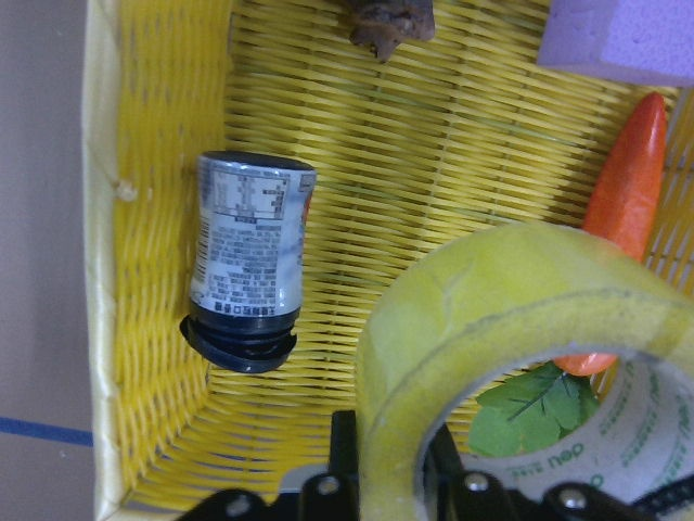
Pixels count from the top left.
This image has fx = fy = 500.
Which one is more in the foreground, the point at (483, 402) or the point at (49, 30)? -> the point at (49, 30)
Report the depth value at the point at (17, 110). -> approximately 226 millimetres
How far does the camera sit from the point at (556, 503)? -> approximately 104 millimetres
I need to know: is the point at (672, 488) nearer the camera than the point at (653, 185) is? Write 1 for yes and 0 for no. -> 1
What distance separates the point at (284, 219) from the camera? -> approximately 208 millimetres
